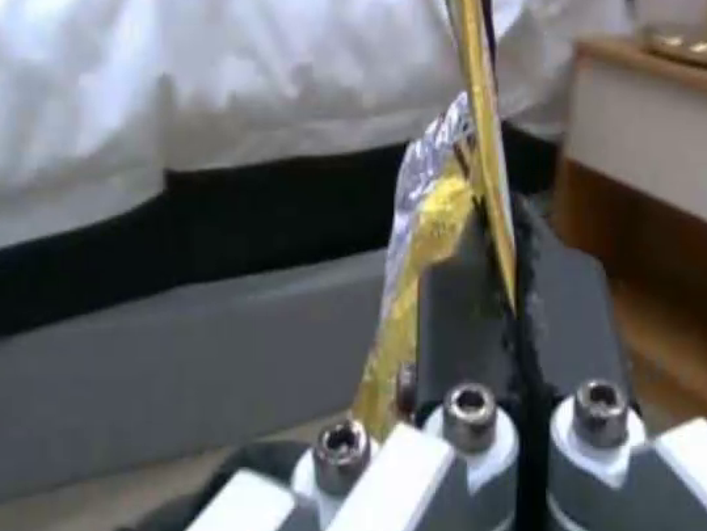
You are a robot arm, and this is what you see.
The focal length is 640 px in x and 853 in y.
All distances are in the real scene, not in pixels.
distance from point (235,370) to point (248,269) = 10.9 cm
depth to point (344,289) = 98.3 cm
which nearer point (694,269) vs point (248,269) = Point (248,269)
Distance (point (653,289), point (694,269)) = 10.3 cm
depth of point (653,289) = 126.4 cm
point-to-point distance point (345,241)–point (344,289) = 6.2 cm
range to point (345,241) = 101.2 cm
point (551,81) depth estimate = 118.1 cm
